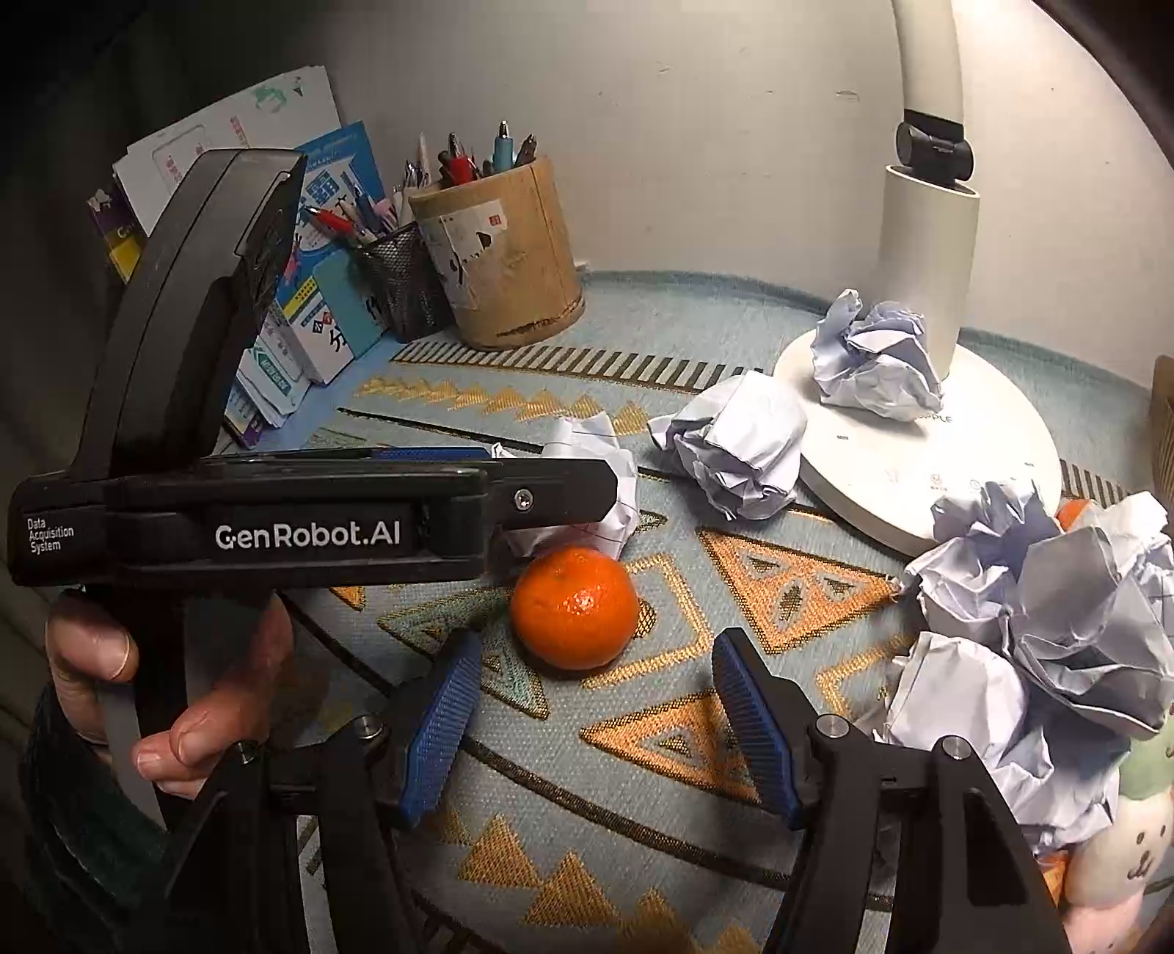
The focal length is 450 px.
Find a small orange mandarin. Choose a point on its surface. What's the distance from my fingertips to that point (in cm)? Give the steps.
Where the fingertips would meet: pixel (596, 644), depth ≈ 12.9 cm
Small orange mandarin: pixel (574, 607), depth ≈ 12.9 cm
Forward = object depth - fingertip depth = 12.9 - 12.9 = 0.0 cm
Right of the fingertips ≈ -0.6 cm
Down from the fingertips ≈ -1.1 cm
Straight-line distance = √(forward² + right² + down²) = √(0.0² + (-0.6)² + (-1.1)²) = 1.3 cm
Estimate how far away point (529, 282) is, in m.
0.252
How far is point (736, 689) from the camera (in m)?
0.096
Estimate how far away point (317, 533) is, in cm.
6.8
